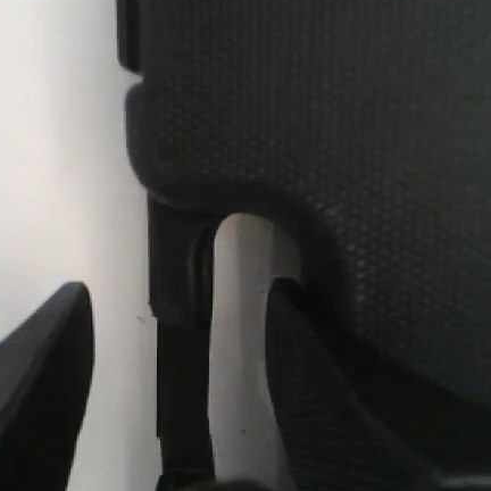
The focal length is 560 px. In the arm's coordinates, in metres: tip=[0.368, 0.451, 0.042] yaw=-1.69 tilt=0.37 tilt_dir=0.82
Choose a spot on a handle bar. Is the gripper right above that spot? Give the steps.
Handle bar: at (179, 392)
Going straight down, the gripper lands at: (198, 326)
Offset right in the image ≈ -0.006 m
Offset up in the image ≈ -0.022 m
Image right, in the arm's axes = (cos(yaw), sin(yaw)) = (cos(-1.69), sin(-1.69)) = (-0.119, -0.993)
Image up, in the arm's axes = (-sin(yaw), cos(yaw)) = (0.993, -0.119)
Move = offset right × image right + offset up × image up = -0.006 × (-0.119, -0.993) + (-0.022) × (0.993, -0.119) = (-0.021, 0.009) m
Goal = tip + move = (0.368, 0.451) + (-0.021, 0.009) = (0.347, 0.460) m
Distance to move = √((-0.021)² + 0.009²) = 0.023 m
Lined up (within 0.02 m)? 0.023 ≥ 0.02, so no
